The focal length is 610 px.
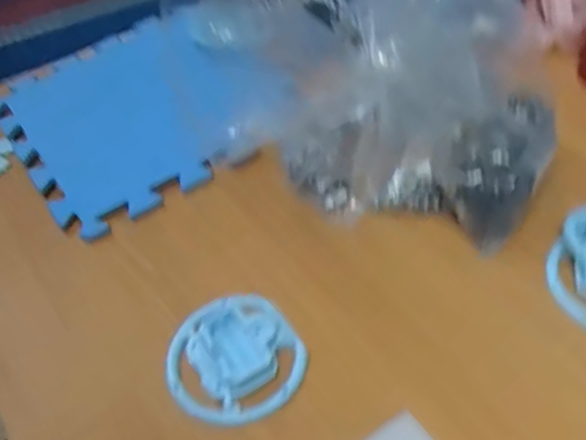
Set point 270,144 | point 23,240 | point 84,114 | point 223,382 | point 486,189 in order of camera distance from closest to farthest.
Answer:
1. point 223,382
2. point 486,189
3. point 270,144
4. point 23,240
5. point 84,114

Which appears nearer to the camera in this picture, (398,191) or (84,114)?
(398,191)

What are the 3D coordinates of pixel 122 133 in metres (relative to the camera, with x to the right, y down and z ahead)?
(-0.295, -0.149, 1.041)

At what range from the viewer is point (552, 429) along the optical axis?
0.50 m

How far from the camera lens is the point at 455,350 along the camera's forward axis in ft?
1.77

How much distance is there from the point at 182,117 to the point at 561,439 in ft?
2.58

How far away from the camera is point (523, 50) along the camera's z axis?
70.7 centimetres

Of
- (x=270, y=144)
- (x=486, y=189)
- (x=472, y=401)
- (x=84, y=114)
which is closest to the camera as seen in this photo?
(x=486, y=189)

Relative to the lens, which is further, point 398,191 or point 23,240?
point 23,240

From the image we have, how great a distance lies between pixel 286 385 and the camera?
43.6 centimetres

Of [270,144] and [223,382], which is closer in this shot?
[223,382]

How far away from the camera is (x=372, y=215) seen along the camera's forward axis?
55.1 centimetres

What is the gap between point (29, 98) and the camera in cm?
82.0

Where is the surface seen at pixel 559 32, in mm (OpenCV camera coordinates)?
(301, -211, 684)

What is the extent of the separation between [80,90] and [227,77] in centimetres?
24.4

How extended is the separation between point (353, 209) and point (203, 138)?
0.62 metres

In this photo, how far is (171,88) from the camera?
98.6cm

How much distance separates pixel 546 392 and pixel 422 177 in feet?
0.68

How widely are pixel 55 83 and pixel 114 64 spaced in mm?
87

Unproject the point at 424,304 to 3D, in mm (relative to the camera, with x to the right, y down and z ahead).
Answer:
(120, 77, 554)

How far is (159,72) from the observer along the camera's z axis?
938 mm

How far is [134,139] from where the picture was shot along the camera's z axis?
105.6 cm

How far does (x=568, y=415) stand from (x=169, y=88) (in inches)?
29.37
